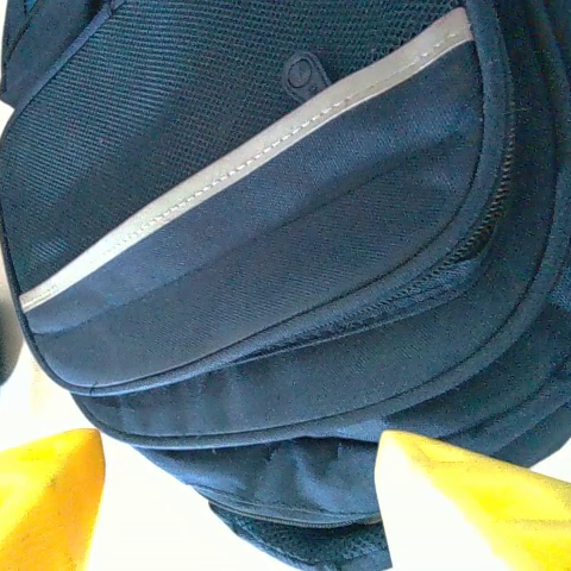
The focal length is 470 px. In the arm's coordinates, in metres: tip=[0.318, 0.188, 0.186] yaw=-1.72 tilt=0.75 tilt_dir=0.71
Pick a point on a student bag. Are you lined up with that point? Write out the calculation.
Student bag: pixel (273, 238)
Where the gripper would land, going straight down: (364, 390)
Gap right in the picture ≈ -0.023 m
Gap up in the picture ≈ 0.048 m
Picture right, in the arm's axes = (cos(yaw), sin(yaw)) = (cos(-1.72), sin(-1.72)) = (-0.149, -0.989)
Picture up, in the arm's axes = (-sin(yaw), cos(yaw)) = (0.989, -0.149)
Move = gap right * picture right + gap up * picture up = -0.023 * (-0.149, -0.989) + 0.048 * (0.989, -0.149) = (0.051, 0.016) m
New position = tip + move = (0.318, 0.188) + (0.051, 0.016) = (0.369, 0.204) m
Distance to move = sqrt(0.051^2 + 0.016^2) = 0.053 m
Lined up (within 0.02 m)? 0.053 >= 0.02, so no
